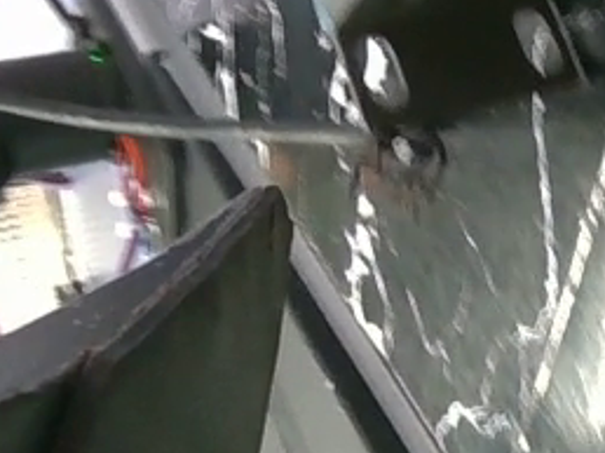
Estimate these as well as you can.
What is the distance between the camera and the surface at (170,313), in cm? approx. 10.1 cm
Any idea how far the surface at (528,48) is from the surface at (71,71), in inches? approx. 14.7 in
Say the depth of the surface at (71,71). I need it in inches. approx. 19.4 in
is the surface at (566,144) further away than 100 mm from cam yes
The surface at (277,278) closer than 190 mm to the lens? yes
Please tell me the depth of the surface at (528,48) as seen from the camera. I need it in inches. approx. 6.1 in
